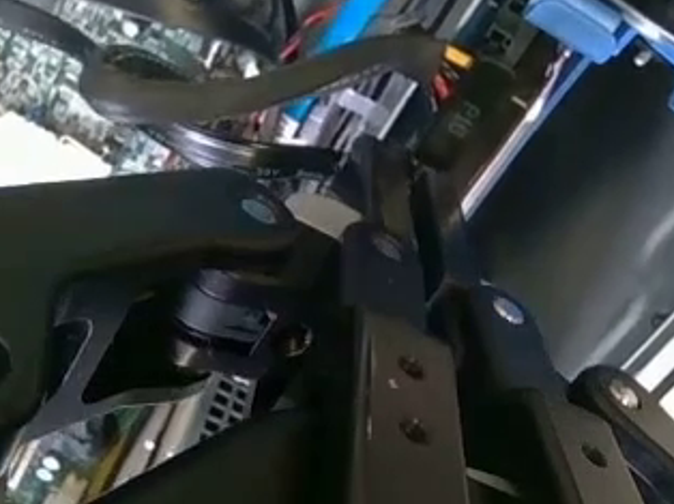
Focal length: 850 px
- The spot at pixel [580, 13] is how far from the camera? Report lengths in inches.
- 5.6 inches.
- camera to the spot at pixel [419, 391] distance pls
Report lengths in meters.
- 0.093 meters.
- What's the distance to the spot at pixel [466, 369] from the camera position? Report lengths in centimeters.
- 12.0 centimeters.
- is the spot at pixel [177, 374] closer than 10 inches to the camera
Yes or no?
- Yes.
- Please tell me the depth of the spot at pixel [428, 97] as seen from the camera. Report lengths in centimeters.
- 15.9 centimeters.
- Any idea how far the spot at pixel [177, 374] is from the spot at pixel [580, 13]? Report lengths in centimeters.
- 8.9 centimeters.
